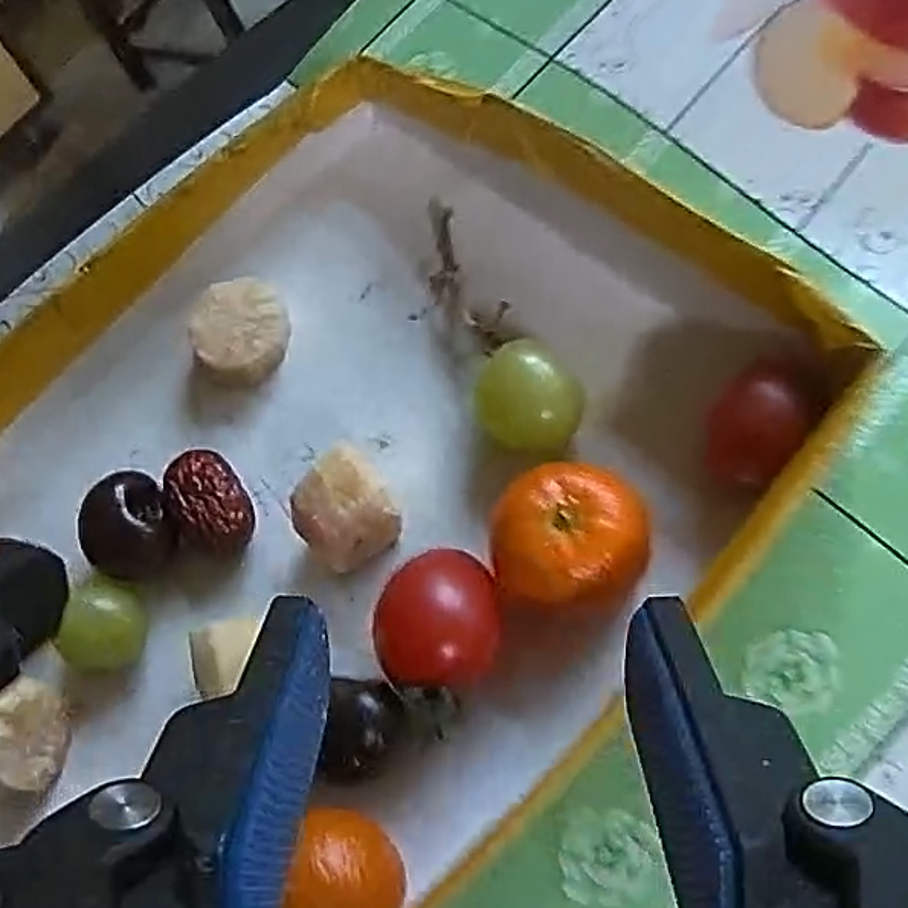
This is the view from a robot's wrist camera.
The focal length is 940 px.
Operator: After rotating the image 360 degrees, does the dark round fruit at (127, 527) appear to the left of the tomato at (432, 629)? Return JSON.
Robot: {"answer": "yes"}
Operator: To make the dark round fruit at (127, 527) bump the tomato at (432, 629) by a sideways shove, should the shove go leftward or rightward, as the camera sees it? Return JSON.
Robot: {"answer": "rightward"}
